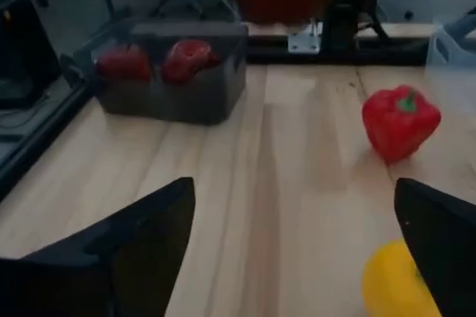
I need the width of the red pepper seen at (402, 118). 6.8 cm
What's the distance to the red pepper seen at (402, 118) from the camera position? 30.8 cm
